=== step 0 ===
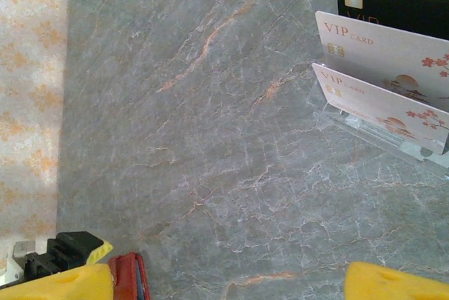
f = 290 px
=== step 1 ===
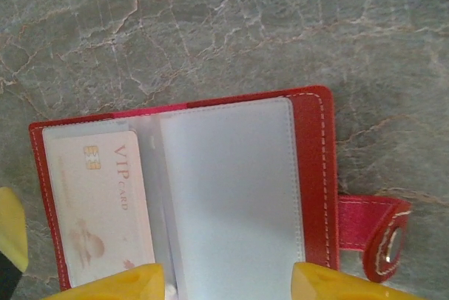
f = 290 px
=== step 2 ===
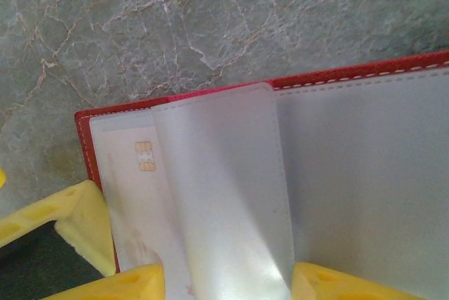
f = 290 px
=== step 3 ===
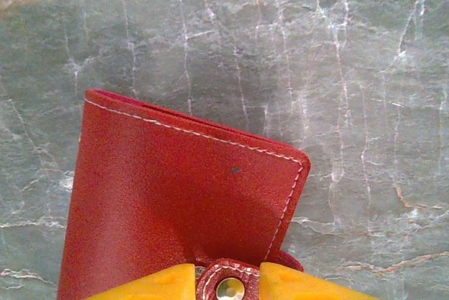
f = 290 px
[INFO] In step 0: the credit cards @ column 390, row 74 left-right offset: 9 cm right.
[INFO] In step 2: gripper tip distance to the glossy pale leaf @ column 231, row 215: 2 cm.
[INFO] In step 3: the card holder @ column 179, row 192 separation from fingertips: 3 cm.
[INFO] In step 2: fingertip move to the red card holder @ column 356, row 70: 3 cm right; 6 cm up; 1 cm forward.
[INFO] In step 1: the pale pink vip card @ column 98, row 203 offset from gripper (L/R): 6 cm left.
